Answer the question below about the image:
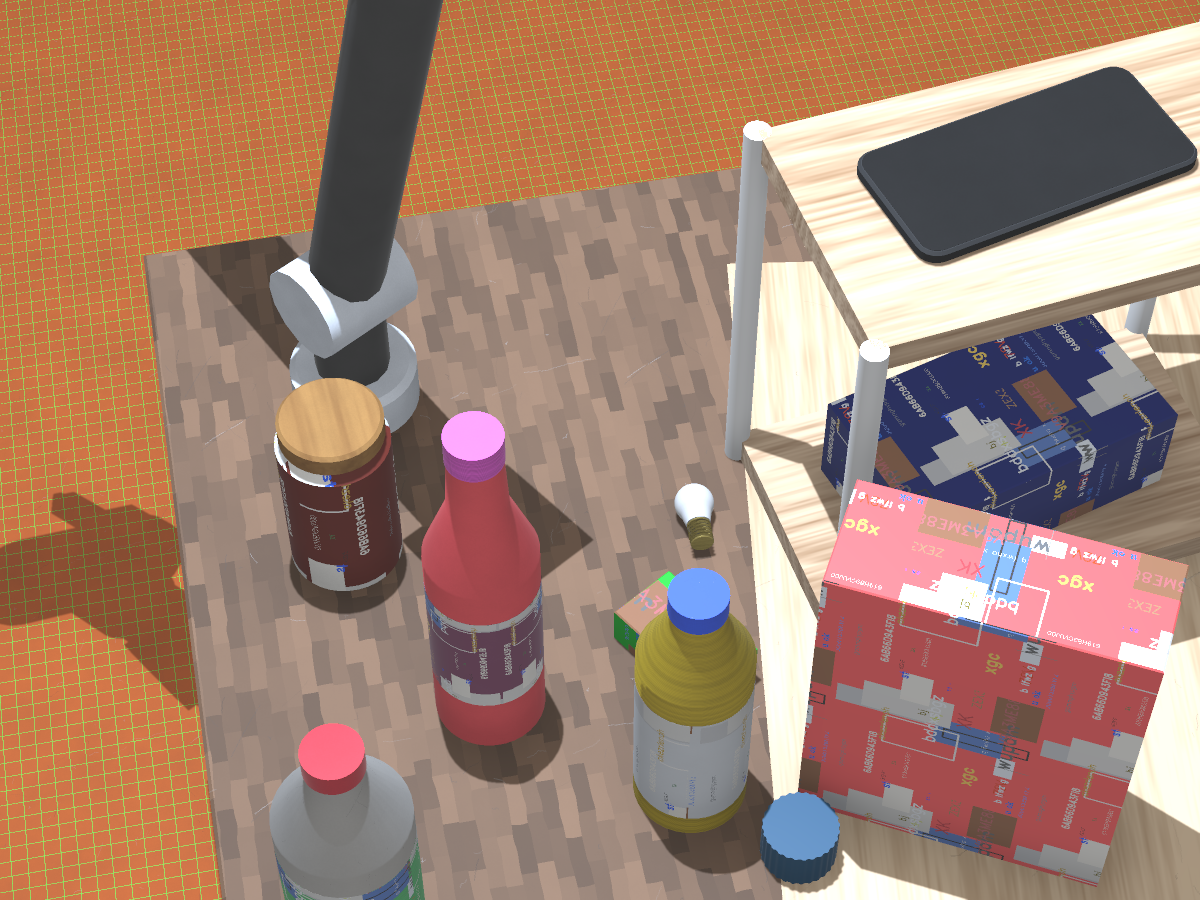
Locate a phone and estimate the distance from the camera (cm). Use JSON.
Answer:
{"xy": [1025, 164], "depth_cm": 125.9}

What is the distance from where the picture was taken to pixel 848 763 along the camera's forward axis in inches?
51.22

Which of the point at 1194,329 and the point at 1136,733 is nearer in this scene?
the point at 1136,733

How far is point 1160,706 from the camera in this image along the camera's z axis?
4.537 feet

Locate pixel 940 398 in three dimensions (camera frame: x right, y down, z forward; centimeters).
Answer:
(19.0, -2.9, 141.6)

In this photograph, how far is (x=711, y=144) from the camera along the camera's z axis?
8.535 ft

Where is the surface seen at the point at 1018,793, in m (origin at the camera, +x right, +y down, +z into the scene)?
(0.209, 0.172, 1.271)

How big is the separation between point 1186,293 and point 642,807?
497 millimetres

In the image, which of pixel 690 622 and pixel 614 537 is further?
pixel 614 537

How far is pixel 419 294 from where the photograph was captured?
61.79 inches

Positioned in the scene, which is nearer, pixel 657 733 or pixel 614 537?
pixel 657 733

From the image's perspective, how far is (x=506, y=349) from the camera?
60.71 inches

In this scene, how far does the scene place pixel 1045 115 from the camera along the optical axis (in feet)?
4.200

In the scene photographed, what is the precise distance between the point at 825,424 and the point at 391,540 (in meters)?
0.265

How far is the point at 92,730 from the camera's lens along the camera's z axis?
7.123 ft

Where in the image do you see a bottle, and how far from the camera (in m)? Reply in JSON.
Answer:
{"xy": [344, 824], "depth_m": 1.165}

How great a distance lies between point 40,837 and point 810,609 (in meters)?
0.927

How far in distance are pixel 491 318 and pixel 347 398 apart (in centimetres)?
21.5

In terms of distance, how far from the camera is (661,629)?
1.237 m
